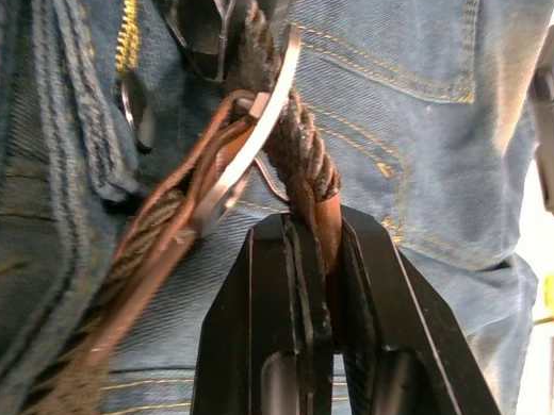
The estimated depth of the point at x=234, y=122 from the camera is 78 millimeters.
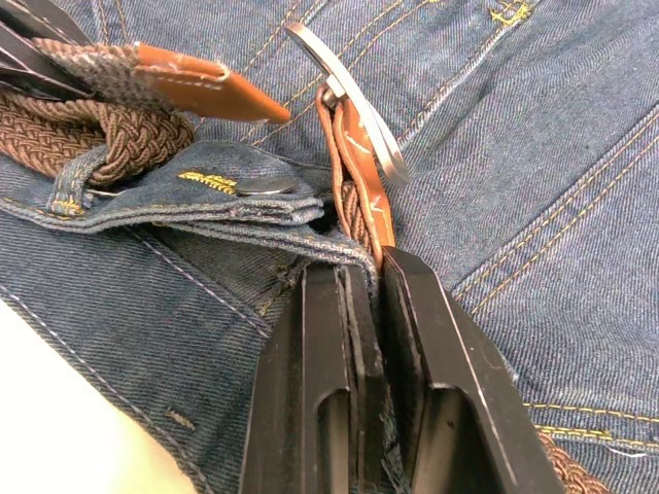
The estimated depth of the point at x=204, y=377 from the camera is 91 millimeters.
